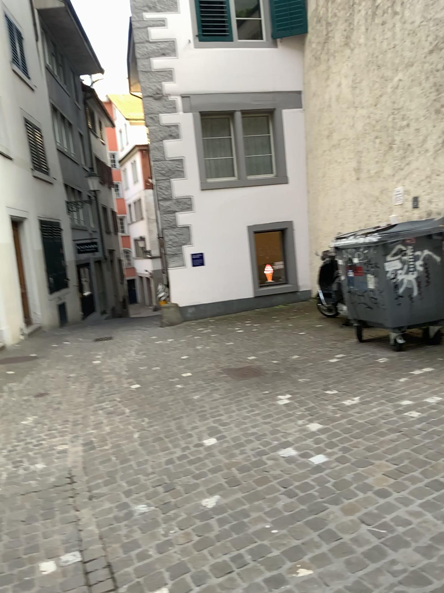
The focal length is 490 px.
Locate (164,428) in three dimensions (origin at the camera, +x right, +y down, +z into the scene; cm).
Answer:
(-46, 113, 402)

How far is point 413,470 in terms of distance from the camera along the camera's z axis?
8.76 ft

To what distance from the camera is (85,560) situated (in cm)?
244

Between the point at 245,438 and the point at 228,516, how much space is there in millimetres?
1003

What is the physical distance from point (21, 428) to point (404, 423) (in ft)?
10.5

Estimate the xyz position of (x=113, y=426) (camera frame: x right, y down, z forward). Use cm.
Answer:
(-93, 117, 425)

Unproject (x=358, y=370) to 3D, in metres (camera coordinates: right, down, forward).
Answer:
(1.29, 0.76, 4.64)

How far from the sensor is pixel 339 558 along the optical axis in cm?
210

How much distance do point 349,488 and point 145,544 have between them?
1087 millimetres

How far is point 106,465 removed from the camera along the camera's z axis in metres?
3.48

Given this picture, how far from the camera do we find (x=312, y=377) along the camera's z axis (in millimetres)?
4719

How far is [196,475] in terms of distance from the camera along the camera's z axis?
310 centimetres

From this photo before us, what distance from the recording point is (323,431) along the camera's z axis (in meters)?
3.40

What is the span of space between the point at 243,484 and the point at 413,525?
0.99 metres

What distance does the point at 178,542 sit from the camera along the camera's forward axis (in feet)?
7.97

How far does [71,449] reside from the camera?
383 centimetres
